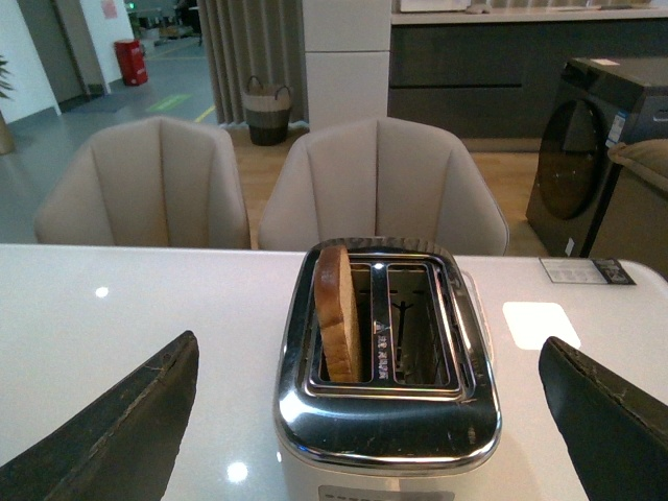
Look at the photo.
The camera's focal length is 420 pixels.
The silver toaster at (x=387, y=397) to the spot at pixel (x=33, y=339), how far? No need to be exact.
Around 580 millimeters

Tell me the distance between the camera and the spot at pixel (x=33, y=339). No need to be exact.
Around 603 millimeters

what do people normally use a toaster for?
it's for browning slices of bread.

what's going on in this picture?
a shiny two-slot appliance with a piece of bread in one slot sits on a white table, with beige chairs behind it and dark gripper fingers at the sides.

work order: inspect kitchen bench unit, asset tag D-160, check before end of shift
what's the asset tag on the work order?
D-160

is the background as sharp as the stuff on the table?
no, the background looks a bit softer than the things on the table.

